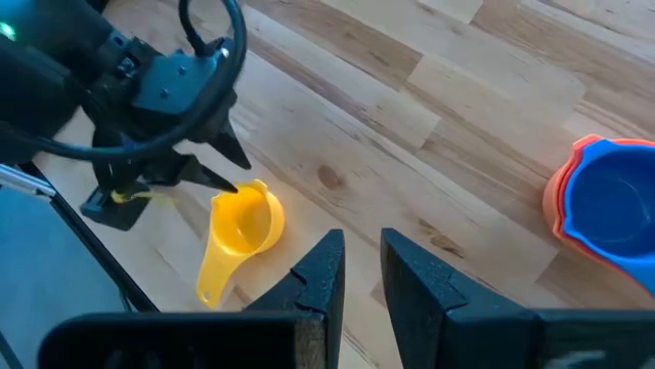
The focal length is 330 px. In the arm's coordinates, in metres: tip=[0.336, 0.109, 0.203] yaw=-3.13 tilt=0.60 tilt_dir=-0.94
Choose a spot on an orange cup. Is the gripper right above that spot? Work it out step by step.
Orange cup: at (559, 193)
Going straight down, the gripper lands at: (430, 230)
Offset right in the image ≈ 0.092 m
Offset up in the image ≈ 0.028 m
Image right, in the arm's axes = (cos(yaw), sin(yaw)) = (cos(-3.13), sin(-3.13)) = (-1.000, -0.012)
Image up, in the arm's axes = (-sin(yaw), cos(yaw)) = (0.012, -1.000)
Move = offset right × image right + offset up × image up = 0.092 × (-1.000, -0.012) + 0.028 × (0.012, -1.000) = (-0.092, -0.029) m
New position = tip + move = (0.336, 0.109) + (-0.092, -0.029) = (0.244, 0.080) m
Length of the move = √((-0.092)² + (-0.029)²) = 0.096 m
Lined up (within 0.02 m)? 0.096 ≥ 0.02, so no
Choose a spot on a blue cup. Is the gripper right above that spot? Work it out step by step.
Blue cup: at (614, 209)
Going straight down, the gripper lands at: (430, 230)
Offset right in the image ≈ 0.134 m
Offset up in the image ≈ 0.016 m
Image right, in the arm's axes = (cos(yaw), sin(yaw)) = (cos(-3.13), sin(-3.13)) = (-1.000, -0.012)
Image up, in the arm's axes = (-sin(yaw), cos(yaw)) = (0.012, -1.000)
Move = offset right × image right + offset up × image up = 0.134 × (-1.000, -0.012) + 0.016 × (0.012, -1.000) = (-0.134, -0.018) m
New position = tip + move = (0.336, 0.109) + (-0.134, -0.018) = (0.202, 0.091) m
Length of the move = √((-0.134)² + (-0.018)²) = 0.135 m
Lined up (within 0.02 m)? 0.135 ≥ 0.02, so no
